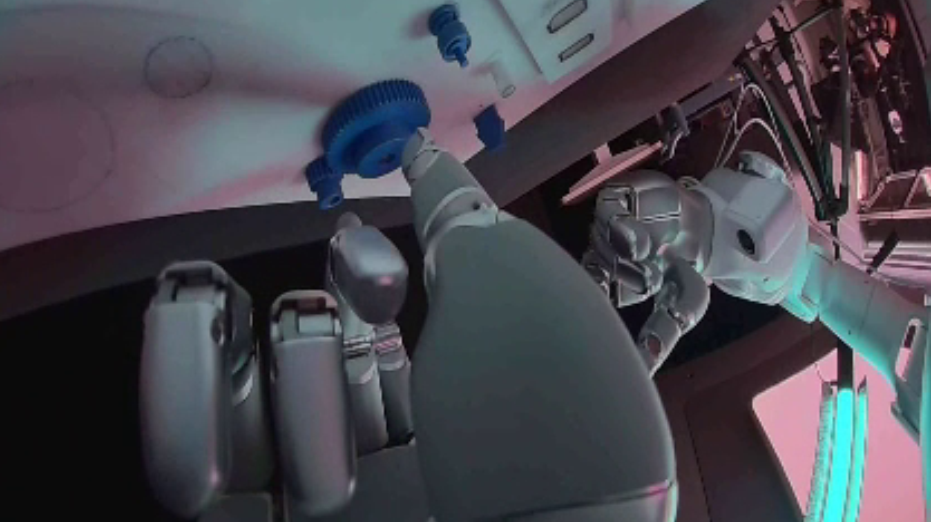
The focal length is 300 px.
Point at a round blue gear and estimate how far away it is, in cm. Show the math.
Location: (367, 134)
Edges: (341, 173), (407, 80)
Apparent span = sqrt((407 - 341)^2 + (173 - 80)^2) = 114 px
Physical span: about 5.4 cm
Distance = focal length * physical span / apparent span = 300 * 5.4 / 114 = 14.2 cm
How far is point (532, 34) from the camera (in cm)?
13.0
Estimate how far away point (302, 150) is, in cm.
14.6
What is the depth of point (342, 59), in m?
0.11
